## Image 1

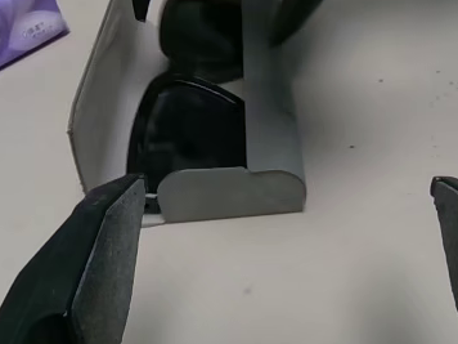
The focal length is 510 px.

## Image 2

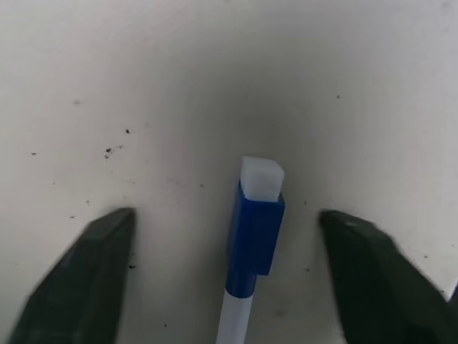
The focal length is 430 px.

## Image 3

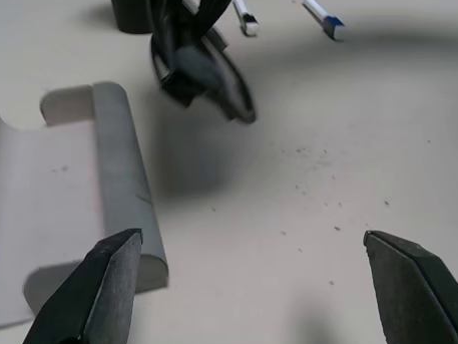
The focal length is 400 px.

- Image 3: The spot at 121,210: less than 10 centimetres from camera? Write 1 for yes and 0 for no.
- 0
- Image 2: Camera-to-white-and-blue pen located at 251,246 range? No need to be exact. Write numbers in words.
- eleven centimetres
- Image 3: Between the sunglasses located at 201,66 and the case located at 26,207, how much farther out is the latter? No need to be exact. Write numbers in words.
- five centimetres
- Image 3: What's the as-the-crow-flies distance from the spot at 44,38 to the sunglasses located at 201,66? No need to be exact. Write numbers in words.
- thirty centimetres
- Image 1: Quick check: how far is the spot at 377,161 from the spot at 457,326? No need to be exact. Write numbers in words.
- seven centimetres
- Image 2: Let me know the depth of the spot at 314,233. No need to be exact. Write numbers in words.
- twelve centimetres
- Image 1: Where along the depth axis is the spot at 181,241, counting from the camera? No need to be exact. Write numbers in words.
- twenty centimetres
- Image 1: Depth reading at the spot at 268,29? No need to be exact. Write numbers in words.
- twenty-five centimetres
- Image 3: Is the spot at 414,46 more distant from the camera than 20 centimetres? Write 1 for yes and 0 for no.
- 1
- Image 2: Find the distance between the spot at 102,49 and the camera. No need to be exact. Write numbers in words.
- ten centimetres
